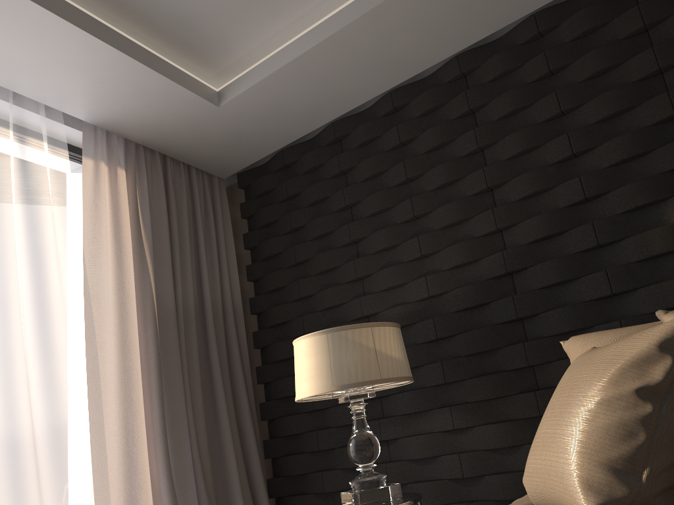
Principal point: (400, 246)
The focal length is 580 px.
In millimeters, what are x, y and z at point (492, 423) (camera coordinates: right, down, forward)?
(386, 749, 2455)

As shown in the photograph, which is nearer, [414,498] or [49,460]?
[414,498]

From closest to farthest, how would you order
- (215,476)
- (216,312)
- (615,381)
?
(615,381), (215,476), (216,312)

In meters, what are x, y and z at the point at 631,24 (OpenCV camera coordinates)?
(0.93, -0.89, 2.33)

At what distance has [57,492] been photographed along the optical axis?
7.45 ft

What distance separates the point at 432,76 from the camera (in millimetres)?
2891

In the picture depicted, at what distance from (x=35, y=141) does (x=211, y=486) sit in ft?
5.84

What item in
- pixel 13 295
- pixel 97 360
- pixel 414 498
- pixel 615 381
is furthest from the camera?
pixel 97 360

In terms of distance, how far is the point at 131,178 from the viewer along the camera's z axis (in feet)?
9.76

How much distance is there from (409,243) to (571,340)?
1.11 m

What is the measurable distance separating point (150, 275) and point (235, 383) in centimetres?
77

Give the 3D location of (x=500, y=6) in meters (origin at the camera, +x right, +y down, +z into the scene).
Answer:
(0.43, -1.04, 2.51)

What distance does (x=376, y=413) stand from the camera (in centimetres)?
280

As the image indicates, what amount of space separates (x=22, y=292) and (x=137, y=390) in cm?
63

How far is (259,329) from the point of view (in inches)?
132

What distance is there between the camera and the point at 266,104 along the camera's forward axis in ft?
9.60

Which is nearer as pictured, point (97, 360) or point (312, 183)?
point (97, 360)

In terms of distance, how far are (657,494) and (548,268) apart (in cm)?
137

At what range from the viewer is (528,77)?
257cm

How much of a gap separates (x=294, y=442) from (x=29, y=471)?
4.07ft

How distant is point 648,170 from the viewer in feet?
7.34

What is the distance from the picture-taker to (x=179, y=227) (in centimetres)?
322
